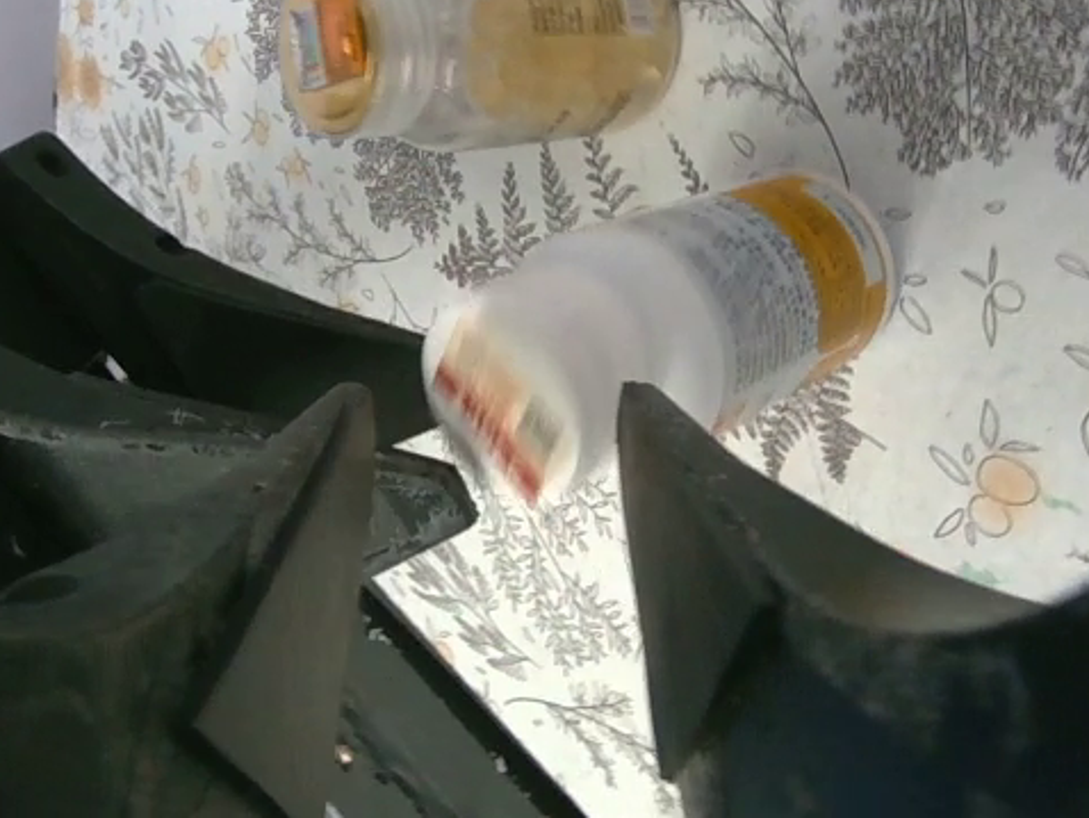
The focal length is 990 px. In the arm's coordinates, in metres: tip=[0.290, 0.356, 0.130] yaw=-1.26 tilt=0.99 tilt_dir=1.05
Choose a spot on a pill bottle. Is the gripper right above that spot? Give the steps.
Pill bottle: at (714, 299)
Where the gripper would land: (571, 378)
Gap right in the picture ~ 0.004 m
Gap up in the picture ~ 0.008 m
Picture right, in the arm's axes = (cos(yaw), sin(yaw)) = (cos(-1.26), sin(-1.26)) = (0.306, -0.952)
Picture up, in the arm's axes = (-sin(yaw), cos(yaw)) = (0.952, 0.306)
Move = gap right * picture right + gap up * picture up = 0.004 * (0.306, -0.952) + 0.008 * (0.952, 0.306) = (0.009, -0.001) m
Goal = tip + move = (0.290, 0.356) + (0.009, -0.001) = (0.299, 0.355) m
Distance to move = sqrt(0.009**2 + (-0.001)**2) = 0.009 m
Lined up (within 0.02 m)? 0.009 < 0.02, so yes
